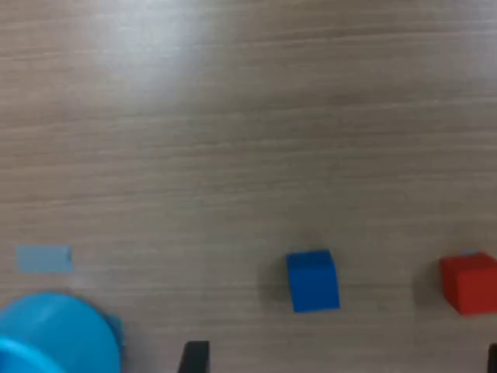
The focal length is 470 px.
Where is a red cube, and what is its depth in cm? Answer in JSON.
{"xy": [468, 275], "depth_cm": 25.6}
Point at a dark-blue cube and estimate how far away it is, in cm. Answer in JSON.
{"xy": [313, 280], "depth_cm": 25.6}
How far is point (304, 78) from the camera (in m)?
0.266
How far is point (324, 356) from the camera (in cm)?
29.3
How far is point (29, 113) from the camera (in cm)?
27.4
